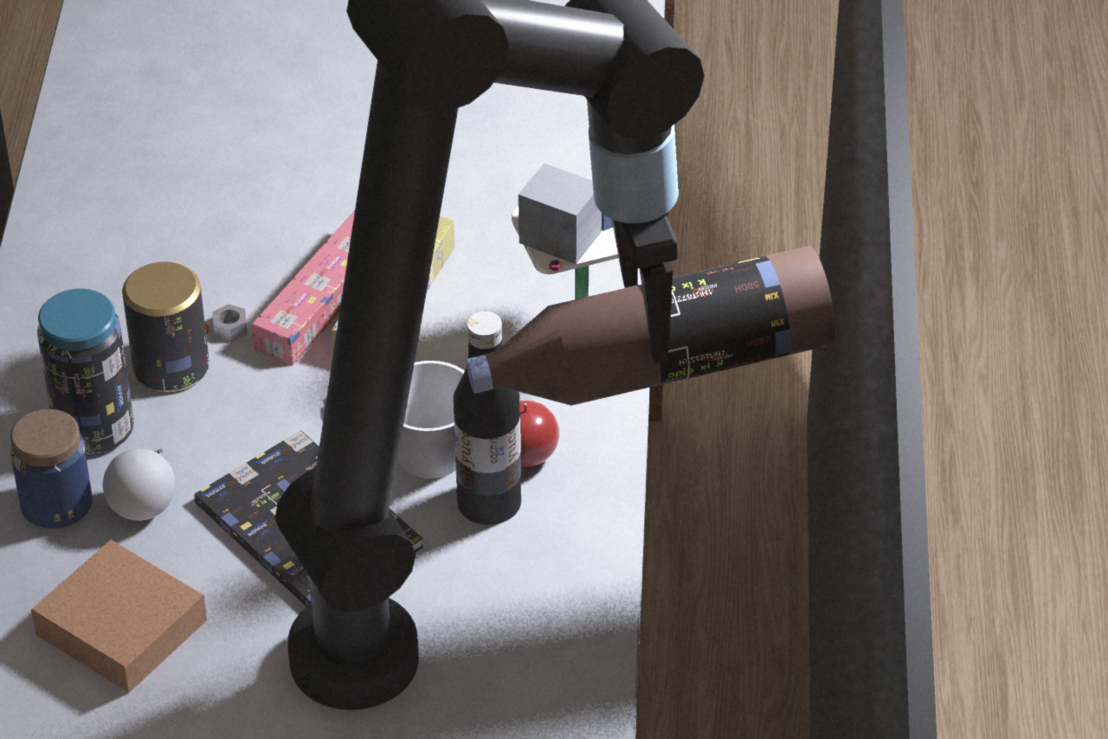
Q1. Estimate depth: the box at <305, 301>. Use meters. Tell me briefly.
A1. 3.05 m from the camera.

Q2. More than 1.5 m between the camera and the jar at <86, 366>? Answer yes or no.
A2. Yes

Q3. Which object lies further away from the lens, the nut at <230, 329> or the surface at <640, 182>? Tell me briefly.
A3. I think the nut at <230, 329>.

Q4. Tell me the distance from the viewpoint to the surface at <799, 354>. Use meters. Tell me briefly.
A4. 4.26 m.

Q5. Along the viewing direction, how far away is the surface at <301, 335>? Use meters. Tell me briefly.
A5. Approximately 3.03 m.

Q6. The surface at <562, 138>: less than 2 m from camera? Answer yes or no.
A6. No

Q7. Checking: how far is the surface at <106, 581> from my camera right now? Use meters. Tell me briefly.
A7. It's roughly 2.80 m from the lens.

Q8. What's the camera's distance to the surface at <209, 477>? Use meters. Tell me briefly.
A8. Its depth is about 2.94 m.

